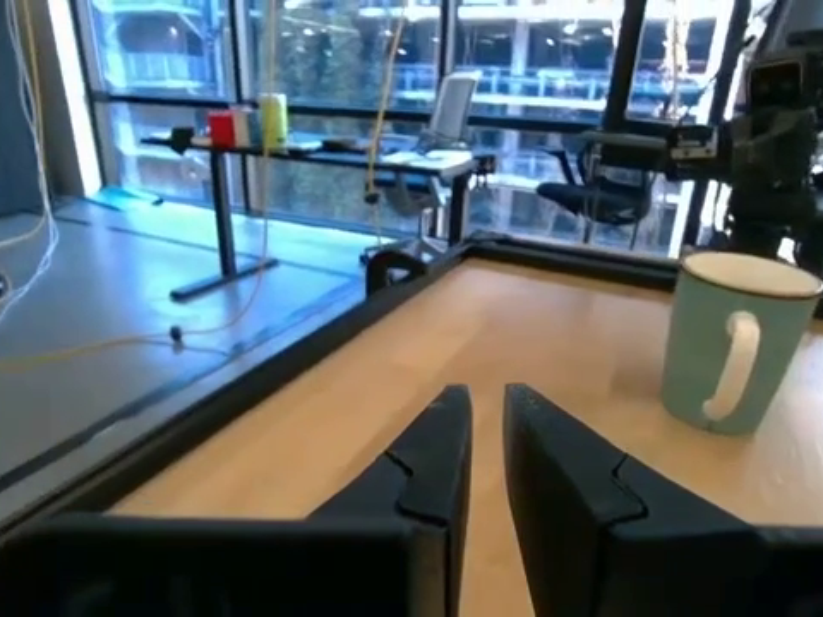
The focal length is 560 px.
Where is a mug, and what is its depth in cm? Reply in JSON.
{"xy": [746, 297], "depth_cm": 37.5}
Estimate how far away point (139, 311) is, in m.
2.677
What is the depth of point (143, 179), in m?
4.397
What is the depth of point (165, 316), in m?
2.651
